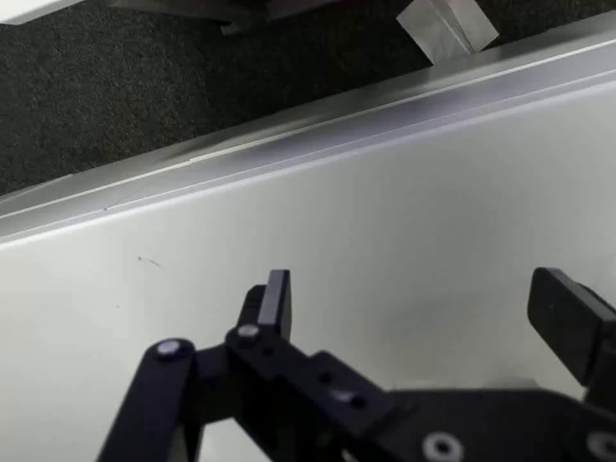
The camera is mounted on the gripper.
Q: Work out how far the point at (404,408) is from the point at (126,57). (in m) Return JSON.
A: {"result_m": 1.334}
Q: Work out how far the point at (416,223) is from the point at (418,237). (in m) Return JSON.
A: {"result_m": 0.011}
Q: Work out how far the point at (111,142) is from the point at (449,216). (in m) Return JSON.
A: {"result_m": 1.234}
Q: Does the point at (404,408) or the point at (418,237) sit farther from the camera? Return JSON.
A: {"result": "point at (418,237)"}
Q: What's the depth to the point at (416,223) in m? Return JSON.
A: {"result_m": 0.308}
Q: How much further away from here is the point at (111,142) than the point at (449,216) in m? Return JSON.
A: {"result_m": 1.003}
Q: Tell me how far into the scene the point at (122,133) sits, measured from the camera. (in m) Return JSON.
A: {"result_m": 1.289}
